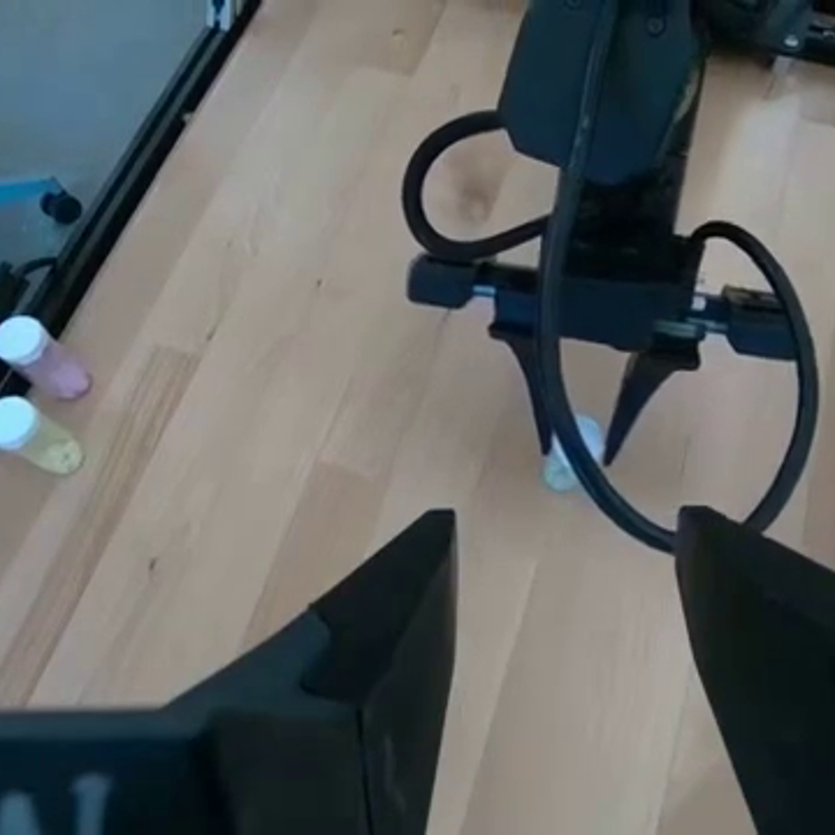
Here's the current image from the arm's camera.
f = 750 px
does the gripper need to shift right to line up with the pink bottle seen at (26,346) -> nope
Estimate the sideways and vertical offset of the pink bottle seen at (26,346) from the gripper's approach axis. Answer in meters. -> 0.269 to the left; 0.056 down
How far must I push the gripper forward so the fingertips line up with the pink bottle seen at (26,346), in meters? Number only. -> 0.293
